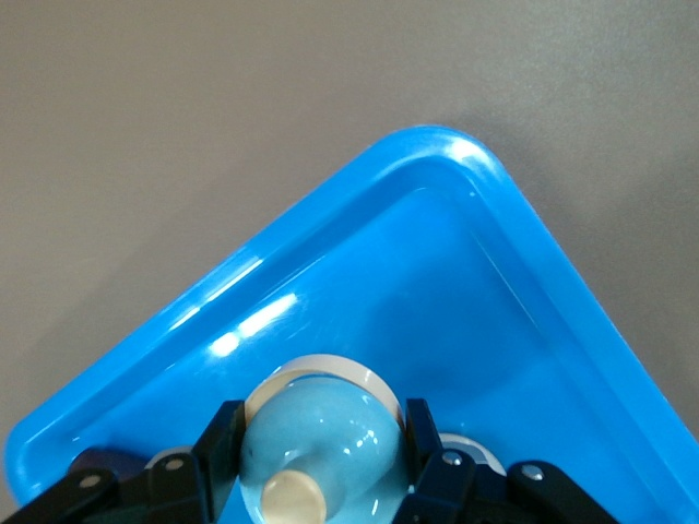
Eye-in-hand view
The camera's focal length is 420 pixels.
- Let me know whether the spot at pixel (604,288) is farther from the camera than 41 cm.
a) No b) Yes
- a
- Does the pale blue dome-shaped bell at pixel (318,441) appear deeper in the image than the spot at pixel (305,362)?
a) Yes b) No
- b
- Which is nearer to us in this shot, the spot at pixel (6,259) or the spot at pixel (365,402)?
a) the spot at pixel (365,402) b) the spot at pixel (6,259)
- a
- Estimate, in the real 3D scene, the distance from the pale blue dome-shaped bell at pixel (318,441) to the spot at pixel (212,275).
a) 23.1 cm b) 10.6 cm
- b
